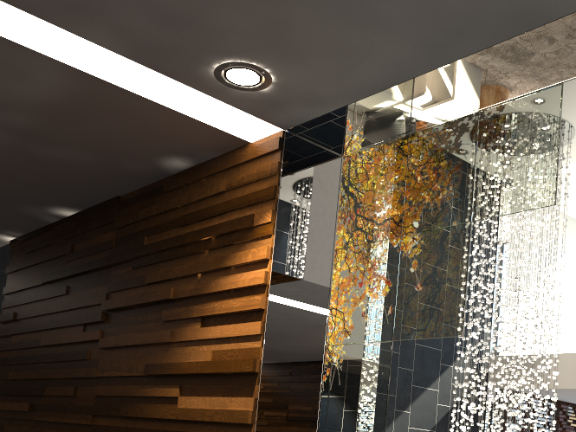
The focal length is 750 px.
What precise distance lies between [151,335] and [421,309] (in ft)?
4.52

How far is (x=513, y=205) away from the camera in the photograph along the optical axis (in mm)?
3532

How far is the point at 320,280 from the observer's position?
2.93 metres

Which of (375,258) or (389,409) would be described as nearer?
(375,258)

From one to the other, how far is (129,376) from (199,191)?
0.91m

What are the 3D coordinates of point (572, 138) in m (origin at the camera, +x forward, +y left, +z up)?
(9.98, -3.68, 0.98)

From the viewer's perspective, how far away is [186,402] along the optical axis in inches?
116

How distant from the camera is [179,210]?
339 centimetres

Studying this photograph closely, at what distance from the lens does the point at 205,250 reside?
3132 millimetres

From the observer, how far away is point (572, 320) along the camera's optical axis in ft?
40.6

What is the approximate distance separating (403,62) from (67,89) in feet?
3.95

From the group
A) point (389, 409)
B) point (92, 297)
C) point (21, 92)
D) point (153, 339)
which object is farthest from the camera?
point (389, 409)

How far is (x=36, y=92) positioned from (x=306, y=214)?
107 centimetres

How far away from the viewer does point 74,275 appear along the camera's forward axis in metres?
4.11

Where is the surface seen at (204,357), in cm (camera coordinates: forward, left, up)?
(293, 33, -56)

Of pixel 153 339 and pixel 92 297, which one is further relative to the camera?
pixel 92 297

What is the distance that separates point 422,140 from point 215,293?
1651mm

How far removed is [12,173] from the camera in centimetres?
374

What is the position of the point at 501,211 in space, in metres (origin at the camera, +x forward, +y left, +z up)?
(3.57, -1.01, 0.02)

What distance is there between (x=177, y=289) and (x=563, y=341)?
10.4m

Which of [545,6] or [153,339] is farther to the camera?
[153,339]

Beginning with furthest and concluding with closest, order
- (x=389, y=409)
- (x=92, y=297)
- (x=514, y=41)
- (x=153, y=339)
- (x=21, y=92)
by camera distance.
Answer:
(x=389, y=409)
(x=92, y=297)
(x=153, y=339)
(x=21, y=92)
(x=514, y=41)

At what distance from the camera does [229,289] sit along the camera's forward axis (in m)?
2.91
